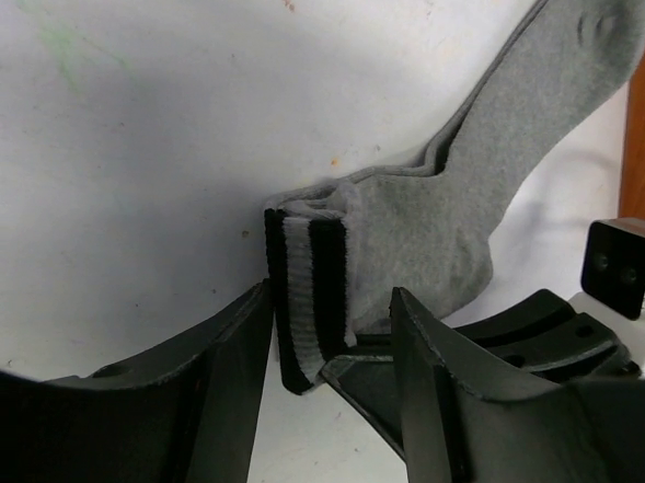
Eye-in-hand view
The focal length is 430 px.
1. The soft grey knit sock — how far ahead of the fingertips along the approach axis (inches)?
5.8
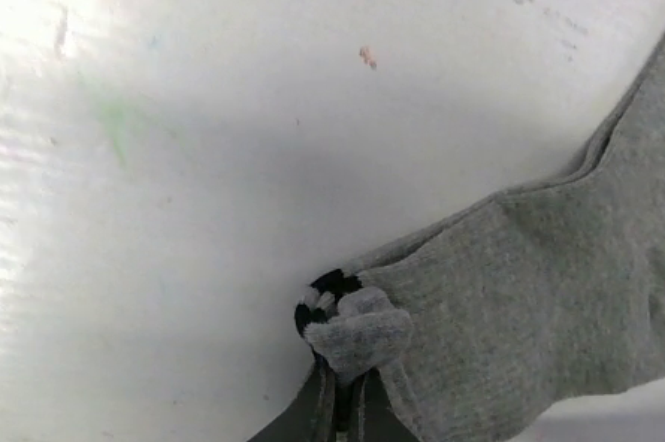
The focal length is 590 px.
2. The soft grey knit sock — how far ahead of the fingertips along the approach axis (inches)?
2.0
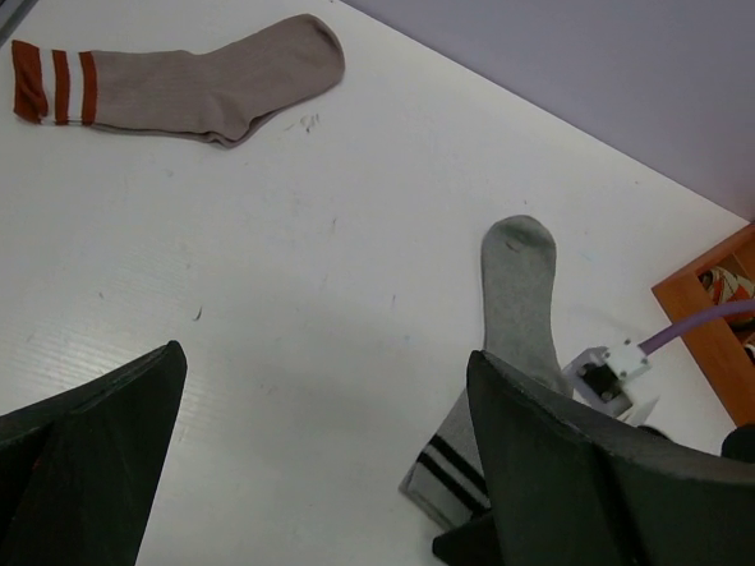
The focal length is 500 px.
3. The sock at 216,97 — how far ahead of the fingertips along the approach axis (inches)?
12.9
